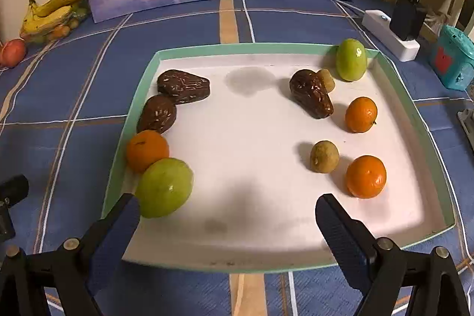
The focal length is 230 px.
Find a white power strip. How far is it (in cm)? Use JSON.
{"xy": [376, 20], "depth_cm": 29.8}
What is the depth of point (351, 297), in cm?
12.1
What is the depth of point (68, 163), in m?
0.213
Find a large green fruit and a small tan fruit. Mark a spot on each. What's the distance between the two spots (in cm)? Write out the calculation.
Large green fruit: pixel (165, 185), depth ≈ 15.7 cm
Small tan fruit: pixel (324, 153), depth ≈ 17.1 cm
Difference across the image ≈ 12.3 cm
Depth difference = 17.1 − 15.7 = 1.4 cm
Straight-line distance = √(difference across the image² + depth difference²) = √(12.3² + 1.4²) = 12.4 cm
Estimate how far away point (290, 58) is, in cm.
26.4
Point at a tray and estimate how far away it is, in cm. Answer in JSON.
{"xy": [245, 141], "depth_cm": 21.1}
